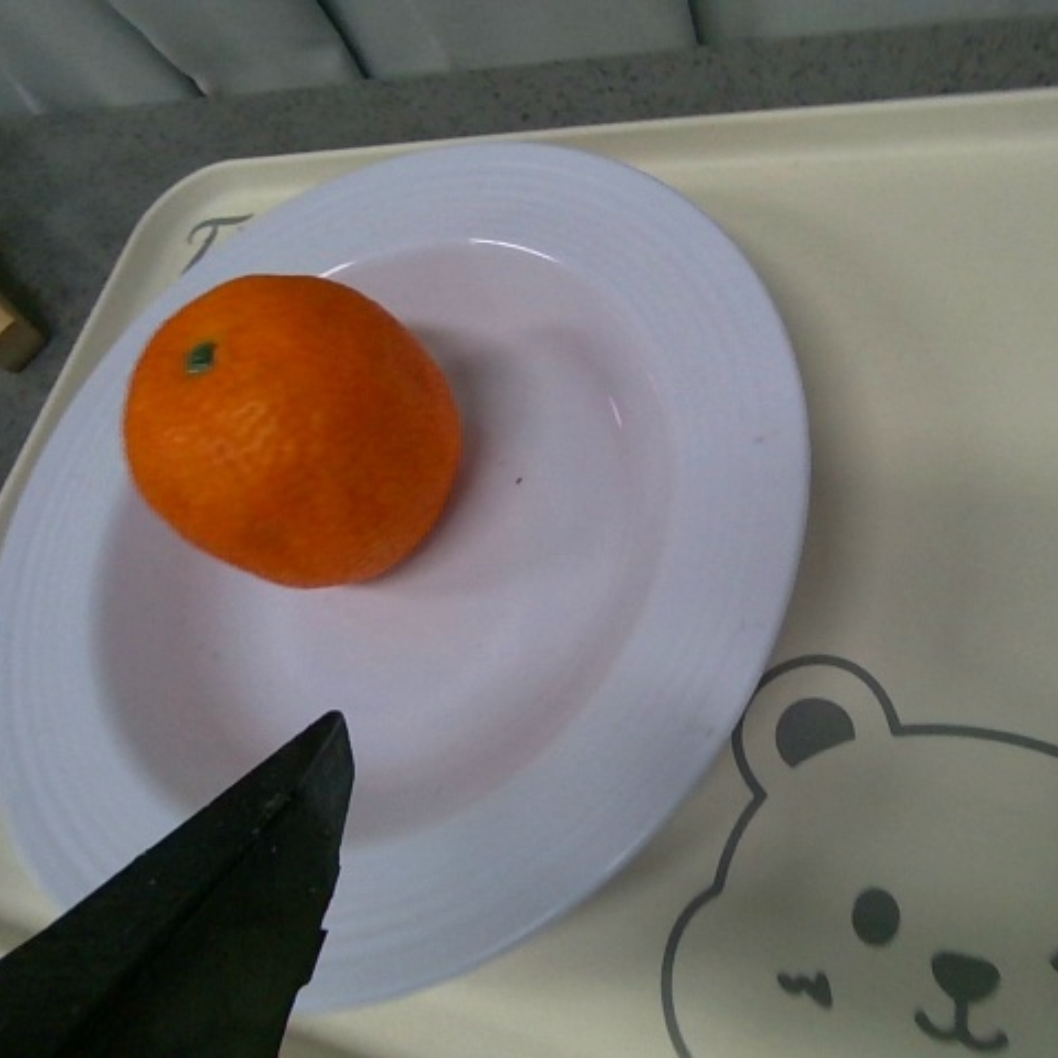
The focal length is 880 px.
Would you mind estimating how wide the orange is?
Answer:
2.9 inches
